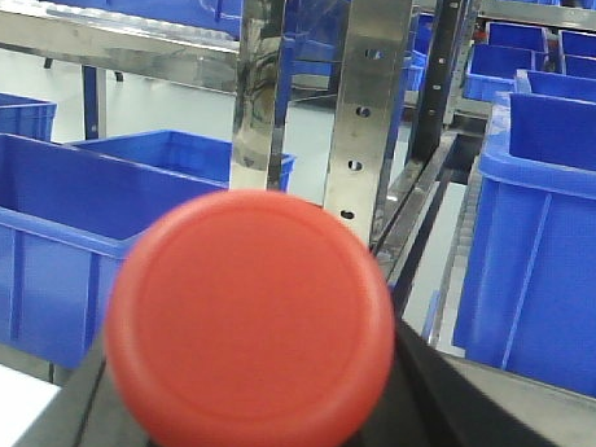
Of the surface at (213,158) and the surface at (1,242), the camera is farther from the surface at (213,158).
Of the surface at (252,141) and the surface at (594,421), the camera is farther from the surface at (252,141).
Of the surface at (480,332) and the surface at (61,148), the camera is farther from the surface at (61,148).
